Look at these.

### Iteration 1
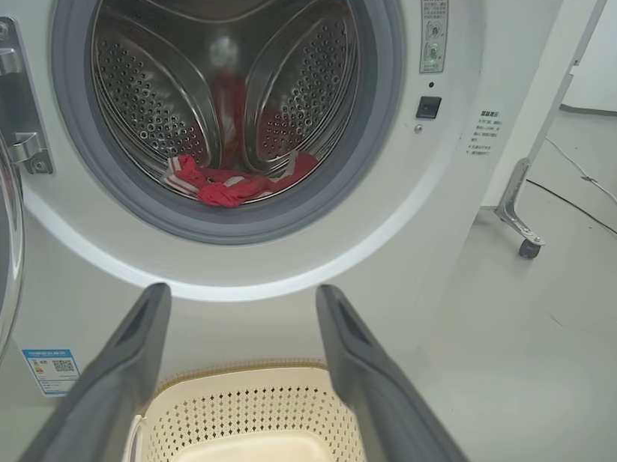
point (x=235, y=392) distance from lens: 45.3 cm
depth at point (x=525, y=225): 110.8 cm
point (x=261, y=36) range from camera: 57.9 cm
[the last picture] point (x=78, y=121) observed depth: 30.0 cm
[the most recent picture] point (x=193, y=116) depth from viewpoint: 65.3 cm

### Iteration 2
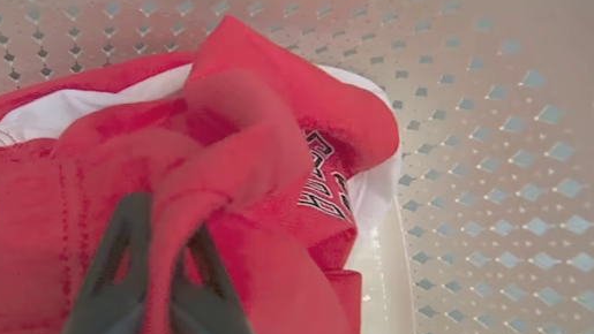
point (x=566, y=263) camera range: 18.6 cm
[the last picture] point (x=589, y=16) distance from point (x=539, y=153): 4.4 cm
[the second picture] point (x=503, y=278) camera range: 20.7 cm
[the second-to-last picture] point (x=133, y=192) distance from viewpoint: 35.1 cm
